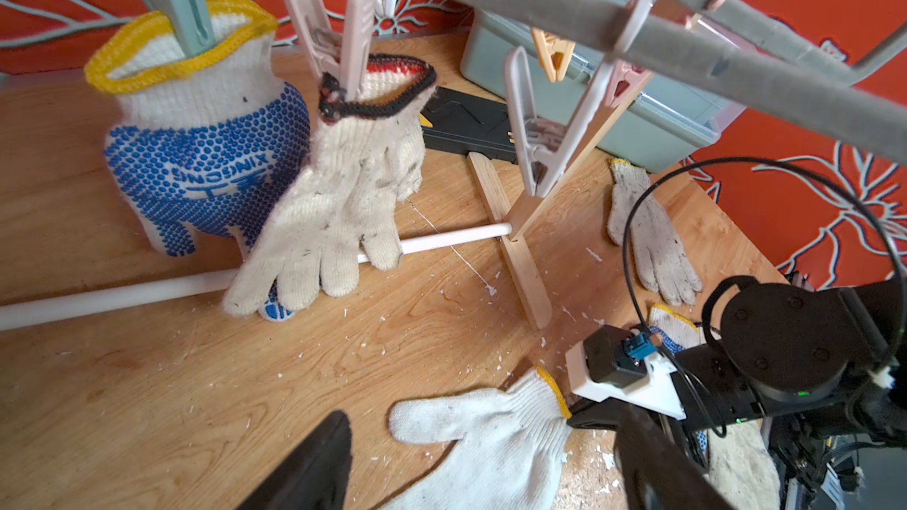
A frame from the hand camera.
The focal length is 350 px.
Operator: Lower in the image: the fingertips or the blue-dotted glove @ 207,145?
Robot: the fingertips
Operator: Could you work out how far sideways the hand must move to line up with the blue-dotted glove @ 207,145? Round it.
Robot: 15 cm to the left
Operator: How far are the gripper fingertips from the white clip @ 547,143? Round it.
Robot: 9 cm
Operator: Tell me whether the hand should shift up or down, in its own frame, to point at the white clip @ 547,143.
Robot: up
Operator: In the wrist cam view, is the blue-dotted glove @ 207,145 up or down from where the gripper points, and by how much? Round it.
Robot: 4 cm up
